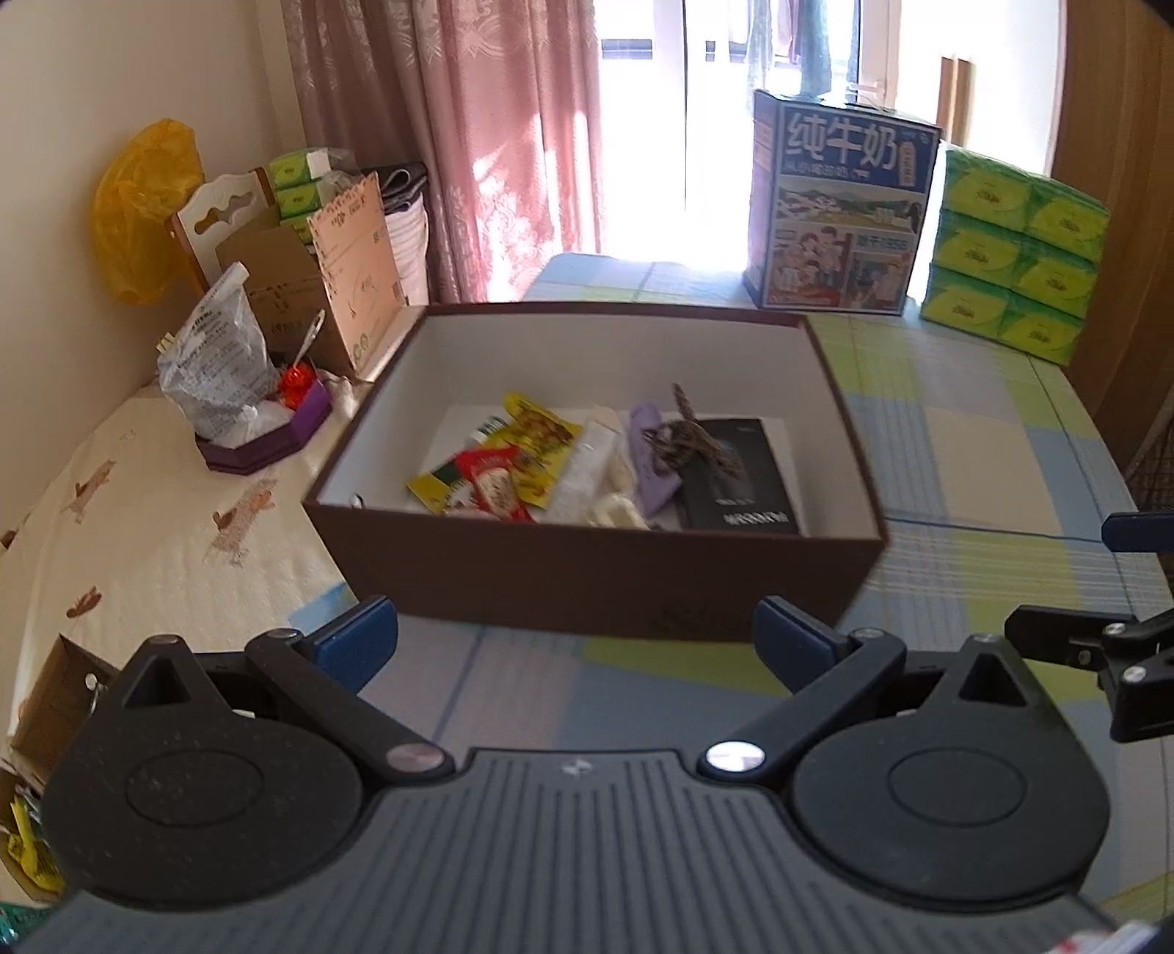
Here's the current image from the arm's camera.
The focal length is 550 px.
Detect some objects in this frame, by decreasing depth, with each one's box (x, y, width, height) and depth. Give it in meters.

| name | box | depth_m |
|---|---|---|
| pink curtain | [282, 0, 320, 302] | 1.331 |
| green tissue pack | [274, 172, 86, 48] | 1.154 |
| brown cardboard box | [217, 175, 189, 202] | 1.144 |
| green tissue pack | [268, 147, 91, 43] | 1.089 |
| clear plastic bag | [158, 263, 127, 180] | 0.922 |
| purple tray | [195, 381, 136, 95] | 0.910 |
| green tissue pack | [921, 266, 91, 73] | 0.588 |
| green tissue pack | [933, 211, 91, 77] | 0.536 |
| blue milk carton box | [744, 90, 196, 224] | 0.534 |
| brown cardboard box | [305, 302, 582, 338] | 0.505 |
| green tissue pack | [943, 148, 90, 84] | 0.484 |
| yellow snack bag | [484, 393, 98, 115] | 0.470 |
| red snack packet | [453, 446, 80, 76] | 0.419 |
| black box | [679, 418, 121, 116] | 0.374 |

